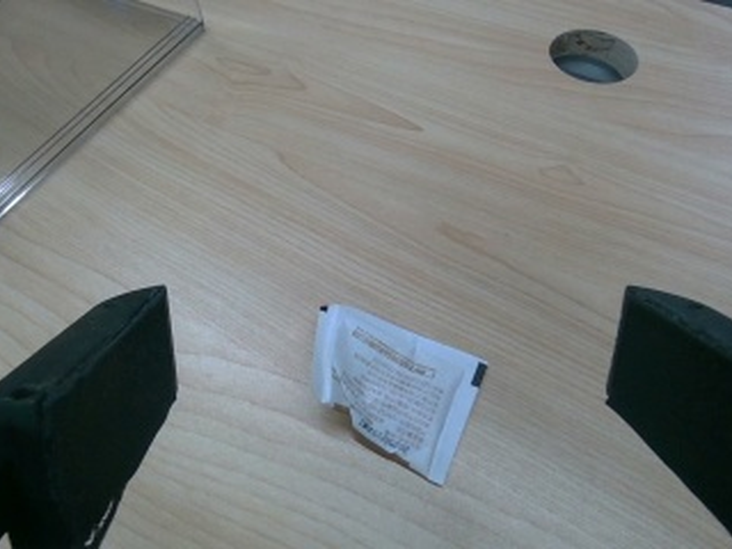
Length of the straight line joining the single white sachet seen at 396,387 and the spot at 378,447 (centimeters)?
2.2 centimeters
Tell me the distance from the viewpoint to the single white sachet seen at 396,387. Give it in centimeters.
18.4 centimeters
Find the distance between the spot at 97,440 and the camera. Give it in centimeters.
6.7 centimeters
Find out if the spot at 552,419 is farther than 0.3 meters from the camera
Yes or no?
No
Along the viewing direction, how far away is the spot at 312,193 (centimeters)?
24.0 centimeters
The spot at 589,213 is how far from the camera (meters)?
0.233 meters
